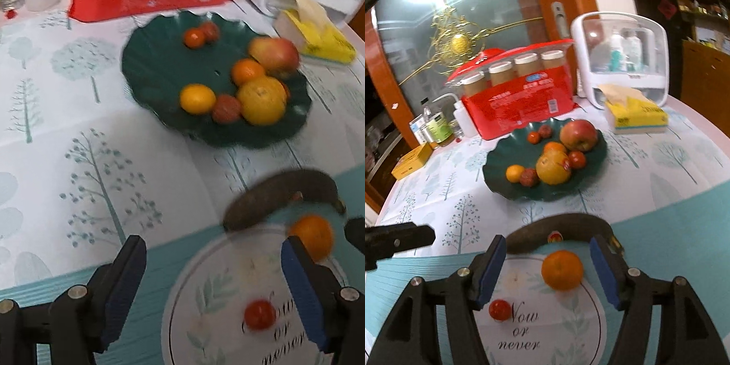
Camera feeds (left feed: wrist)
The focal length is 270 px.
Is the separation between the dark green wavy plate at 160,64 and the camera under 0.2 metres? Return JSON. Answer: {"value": false}
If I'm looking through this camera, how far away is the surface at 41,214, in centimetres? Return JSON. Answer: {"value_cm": 20.9}
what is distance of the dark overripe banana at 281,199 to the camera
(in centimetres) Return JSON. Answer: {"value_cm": 22.9}
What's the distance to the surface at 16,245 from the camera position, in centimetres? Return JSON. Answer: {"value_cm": 19.3}
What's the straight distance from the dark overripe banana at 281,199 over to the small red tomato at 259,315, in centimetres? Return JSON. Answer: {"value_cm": 10.6}
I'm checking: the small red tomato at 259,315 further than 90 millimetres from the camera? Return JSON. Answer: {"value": true}
